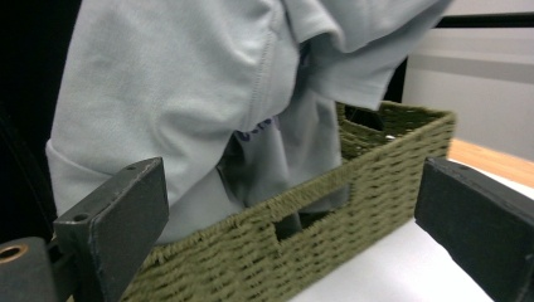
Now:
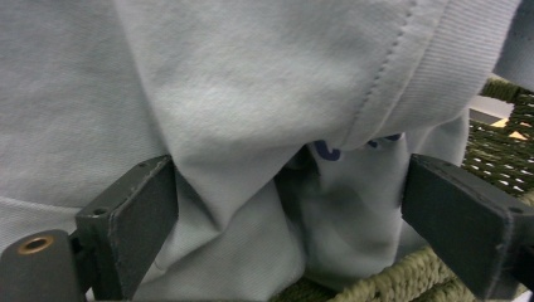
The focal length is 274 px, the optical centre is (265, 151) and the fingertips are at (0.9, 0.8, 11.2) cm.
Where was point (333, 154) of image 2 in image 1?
[247, 137]
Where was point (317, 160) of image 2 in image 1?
[241, 143]
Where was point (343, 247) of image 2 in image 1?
[262, 193]
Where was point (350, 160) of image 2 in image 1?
[256, 139]
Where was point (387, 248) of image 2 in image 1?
[284, 185]
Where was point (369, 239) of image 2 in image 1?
[274, 185]
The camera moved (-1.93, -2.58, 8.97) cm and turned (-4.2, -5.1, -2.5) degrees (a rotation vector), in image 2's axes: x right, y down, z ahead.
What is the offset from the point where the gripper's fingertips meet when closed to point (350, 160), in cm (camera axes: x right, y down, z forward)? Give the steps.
Same point in image 1: (256, 139)
Lens distortion: small
Without the rotation = (256, 139) rotated by (4.2, 5.1, 2.5) degrees = (281, 119)
Shift in x = 281 - 350 = -69 px
Pixels from centre = 281 - 265 = 16 px
Depth = (focal length * move right - pixels from centre * move ahead) / shift = (274 * (-1.93) - 16 * 8.97) / (-69) = (-528.82 - 143.52) / (-69) = -672.34 / (-69) = 9.7 cm
Right of the camera = (x - centre x) * depth / focal length = (350 - 265) * 9.7 / 274 = 3.0 cm
Down from the camera = (y - centre y) * depth / focal length = (160 - 151) * 9.7 / 274 = 0.3 cm
From the fingertips = (right, down, depth) - fingertips = (3.0, 0.3, 9.7) - (0.9, 0.8, 11.2) = (2.1, -0.5, -1.5) cm
Between the fingers? maybe
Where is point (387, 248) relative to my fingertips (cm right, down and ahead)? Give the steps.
Same point in image 1: (284, 185)
Lens distortion: small
Without the rotation = (284, 185) rotated by (4.2, 5.1, 2.5) degrees = (307, 166)
Shift in y = 166 - 248 = -82 px
Pixels from centre = 166 - 151 = 15 px
Depth = (focal length * move down - pixels from centre * move ahead) / shift = (274 * (-2.58) - 15 * 8.97) / (-82) = (-706.92 - 134.55) / (-82) = -841.47 / (-82) = 10.3 cm
Right of the camera = (x - centre x) * depth / focal length = (387 - 265) * 10.3 / 274 = 4.6 cm
Down from the camera = (y - centre y) * depth / focal length = (248 - 151) * 10.3 / 274 = 3.6 cm
From the fingertips = (right, down, depth) - fingertips = (4.6, 3.6, 10.3) - (0.9, 0.8, 11.2) = (3.7, 2.8, -0.9) cm
Between the fingers? no
